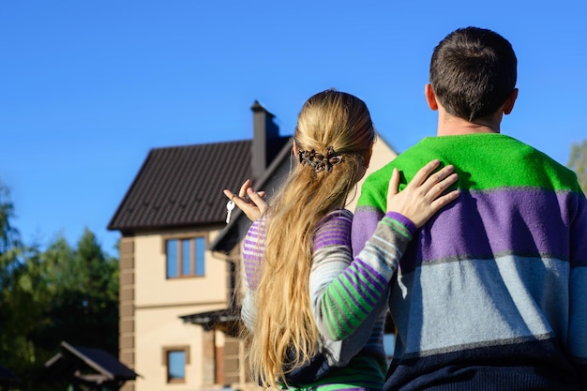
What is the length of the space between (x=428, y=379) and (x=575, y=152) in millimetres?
40759

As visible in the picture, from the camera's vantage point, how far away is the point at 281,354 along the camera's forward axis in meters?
3.21

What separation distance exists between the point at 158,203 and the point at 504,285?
29.8 metres

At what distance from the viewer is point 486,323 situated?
274 cm

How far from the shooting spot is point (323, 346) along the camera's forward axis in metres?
3.13

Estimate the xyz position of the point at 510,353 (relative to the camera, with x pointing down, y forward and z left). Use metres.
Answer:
(0.43, 2.73, -0.59)

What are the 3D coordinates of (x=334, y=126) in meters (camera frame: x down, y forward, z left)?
(-0.24, 3.39, -0.14)

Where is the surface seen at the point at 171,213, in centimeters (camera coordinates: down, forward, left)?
(56, 3147, 385)

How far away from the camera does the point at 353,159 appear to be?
3400mm

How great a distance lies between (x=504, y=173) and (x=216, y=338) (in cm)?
2788

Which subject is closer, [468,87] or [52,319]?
[468,87]

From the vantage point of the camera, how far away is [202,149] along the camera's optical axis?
34.7 m

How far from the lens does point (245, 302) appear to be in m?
3.55

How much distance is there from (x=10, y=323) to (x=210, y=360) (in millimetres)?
13962

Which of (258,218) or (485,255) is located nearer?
(485,255)

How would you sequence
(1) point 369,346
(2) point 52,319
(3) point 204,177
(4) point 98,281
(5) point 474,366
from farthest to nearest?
(4) point 98,281 → (2) point 52,319 → (3) point 204,177 → (1) point 369,346 → (5) point 474,366

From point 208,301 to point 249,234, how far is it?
27.5 m

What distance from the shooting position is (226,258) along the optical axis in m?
30.2

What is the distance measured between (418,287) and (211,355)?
27.7m

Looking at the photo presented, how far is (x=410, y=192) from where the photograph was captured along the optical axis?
2.93m

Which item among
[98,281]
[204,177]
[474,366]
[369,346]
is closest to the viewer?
[474,366]

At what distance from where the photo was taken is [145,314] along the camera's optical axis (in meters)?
31.6

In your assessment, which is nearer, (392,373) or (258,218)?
(392,373)
